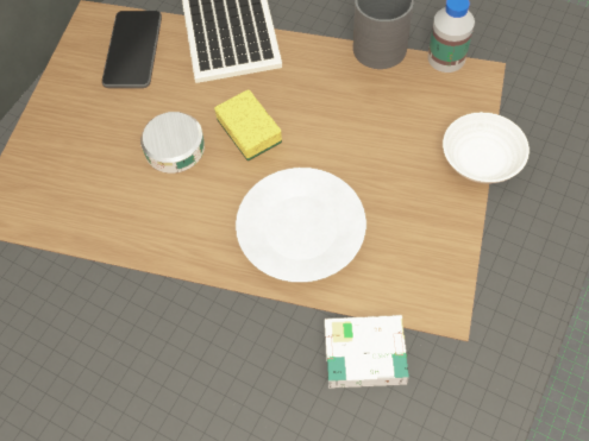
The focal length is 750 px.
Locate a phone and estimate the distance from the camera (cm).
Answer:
(132, 49), 112.2 cm

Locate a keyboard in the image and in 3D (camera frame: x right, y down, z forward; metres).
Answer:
(225,6), at (-0.107, -0.332, 1.148)

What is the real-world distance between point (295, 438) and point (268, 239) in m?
0.25

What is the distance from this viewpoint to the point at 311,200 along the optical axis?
0.99m

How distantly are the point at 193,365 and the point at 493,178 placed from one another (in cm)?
45.4

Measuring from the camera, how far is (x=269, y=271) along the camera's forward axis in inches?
36.47

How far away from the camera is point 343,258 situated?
933 mm

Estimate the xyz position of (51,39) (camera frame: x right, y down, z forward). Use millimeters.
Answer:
(-448, -334, 1358)

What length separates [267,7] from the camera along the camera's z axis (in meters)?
1.14

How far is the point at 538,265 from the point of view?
3.076 ft

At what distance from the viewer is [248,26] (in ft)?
3.68

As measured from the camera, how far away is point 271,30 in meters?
1.12

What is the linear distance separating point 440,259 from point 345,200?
14.2 cm

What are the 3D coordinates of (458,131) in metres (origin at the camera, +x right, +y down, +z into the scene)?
(0.222, -0.121, 1.016)

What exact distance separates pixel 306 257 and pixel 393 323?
0.14m

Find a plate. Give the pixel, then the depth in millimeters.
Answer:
(300, 225), 970 millimeters

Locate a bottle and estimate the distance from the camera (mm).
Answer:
[451, 35], 1019 mm

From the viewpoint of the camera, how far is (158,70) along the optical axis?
3.641 feet
